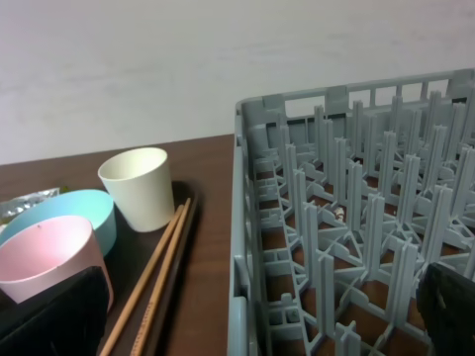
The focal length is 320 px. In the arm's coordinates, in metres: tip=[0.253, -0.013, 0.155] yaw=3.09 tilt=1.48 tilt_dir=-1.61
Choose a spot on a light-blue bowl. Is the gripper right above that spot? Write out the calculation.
Light-blue bowl: pixel (88, 203)
Spot straight below the gripper: below the picture
Error right in the picture ≈ -0.226 m
Error up in the picture ≈ 0.254 m
Picture right, in the arm's axes = (cos(yaw), sin(yaw)) = (cos(3.09), sin(3.09)) = (-0.999, 0.052)
Picture up, in the arm's axes = (-sin(yaw), cos(yaw)) = (-0.052, -0.999)
Move = error right · picture right + error up · picture up = -0.226 · (-0.999, 0.052) + 0.254 · (-0.052, -0.999) = (0.213, -0.265) m
Goal = tip + move = (0.253, -0.013) + (0.213, -0.265) = (0.466, -0.278) m
Length of the move = √(0.213² + (-0.265)²) = 0.340 m
Lined up (within 0.02 m)? 0.340 ≥ 0.02, so no
